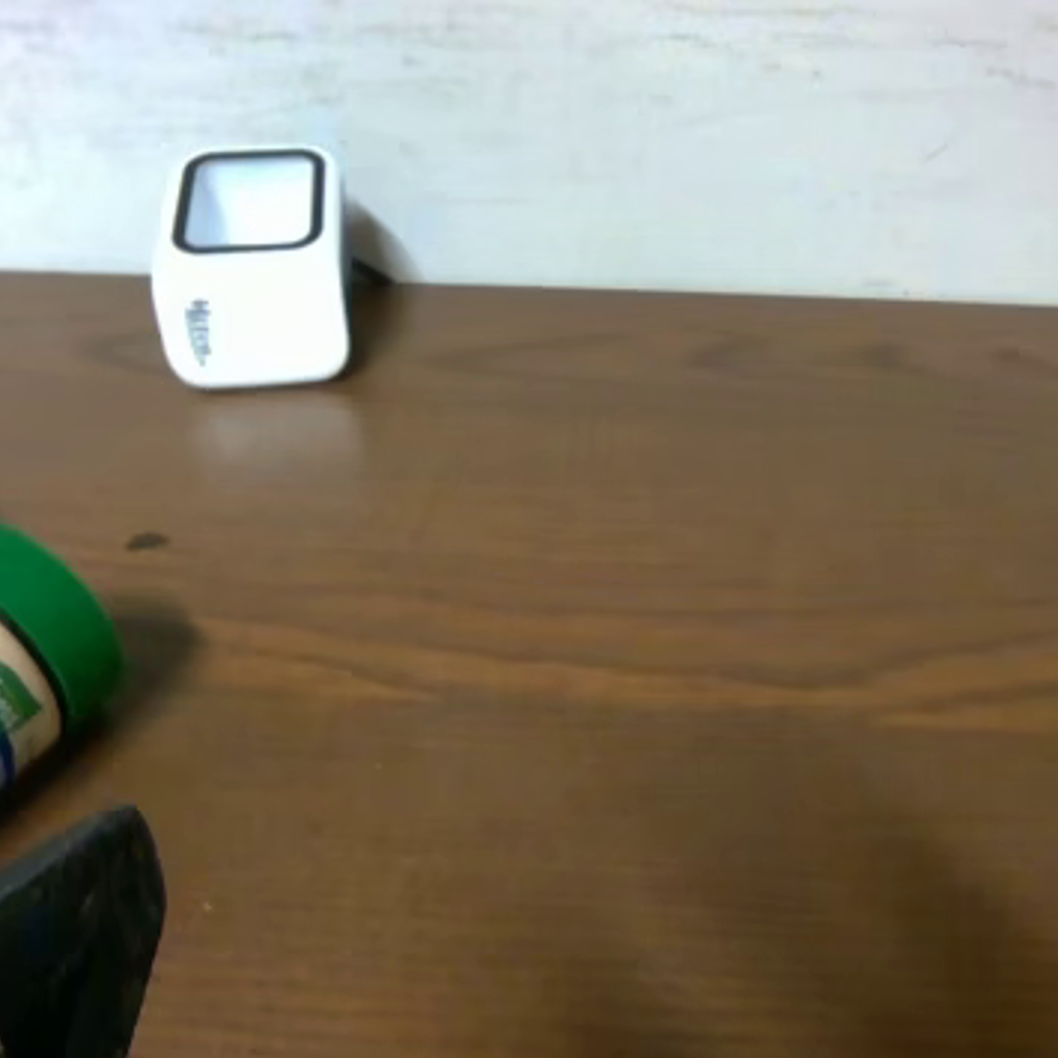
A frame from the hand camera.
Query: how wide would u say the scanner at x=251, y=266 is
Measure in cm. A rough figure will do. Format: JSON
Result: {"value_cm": 9}
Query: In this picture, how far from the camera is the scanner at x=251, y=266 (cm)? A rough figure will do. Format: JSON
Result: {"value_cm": 44}
